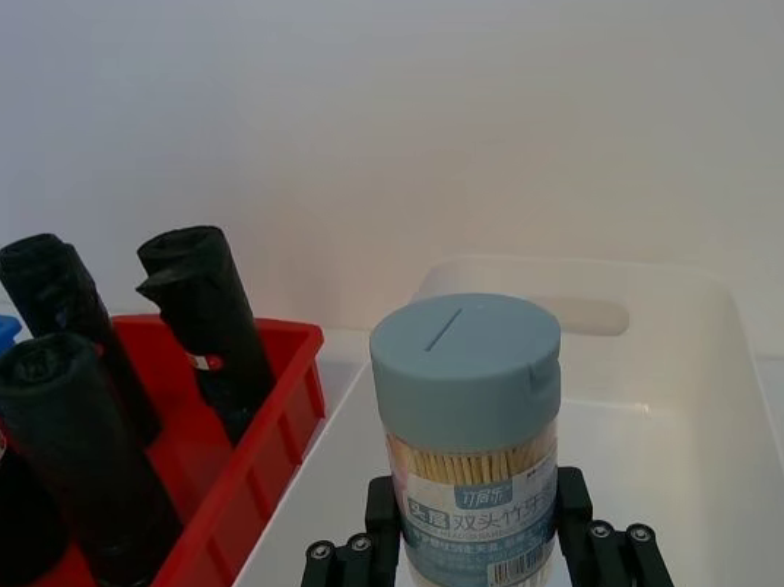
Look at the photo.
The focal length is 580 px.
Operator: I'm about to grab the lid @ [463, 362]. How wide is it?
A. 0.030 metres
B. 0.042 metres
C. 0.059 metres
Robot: B.
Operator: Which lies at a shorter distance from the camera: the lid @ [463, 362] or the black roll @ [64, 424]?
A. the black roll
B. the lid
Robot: B.
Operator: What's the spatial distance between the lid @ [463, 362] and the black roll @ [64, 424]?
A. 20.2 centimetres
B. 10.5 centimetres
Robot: A.
